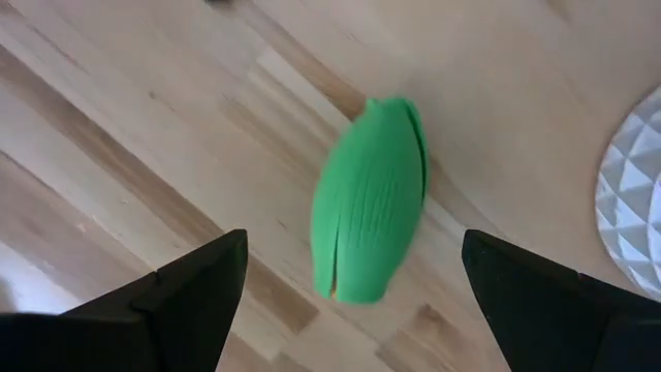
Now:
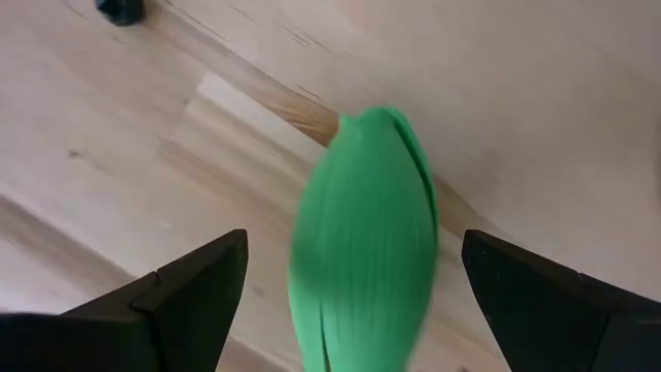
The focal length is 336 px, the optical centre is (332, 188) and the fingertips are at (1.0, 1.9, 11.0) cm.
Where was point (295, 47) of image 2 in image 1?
[337, 36]
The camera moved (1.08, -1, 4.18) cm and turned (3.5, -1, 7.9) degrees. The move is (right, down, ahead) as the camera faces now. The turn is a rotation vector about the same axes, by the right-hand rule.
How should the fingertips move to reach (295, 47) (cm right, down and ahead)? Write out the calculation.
In image 1: (337, 36)
Lens distortion: small
Corrected for the turn = (337, 36) rotated by (-3.5, 1, -7.9) degrees = (324, 60)
Parallax in x = 324 - 295 = 29 px
Pixels from centre = 324 - 332 = -8 px
Depth = (focal length * move right - pixels from centre * move ahead) / parallax = (336 * 1.08 - (-8) * 4.18) / 29 = (362.88 - (-33.44)) / 29 = 396.32 / 29 = 13.7 cm
Right of the camera = (x - centre x) * depth / focal length = (295 - 332) * 13.7 / 336 = -1.5 cm
Down from the camera = (y - centre y) * depth / focal length = (47 - 188) * 13.7 / 336 = -5.7 cm
Offset = (right, down, depth) - fingertips = (-1.5, -5.7, 13.7) - (1.0, 1.9, 11.0) = (-2.5, -7.6, 2.7) cm
Between the fingers? no
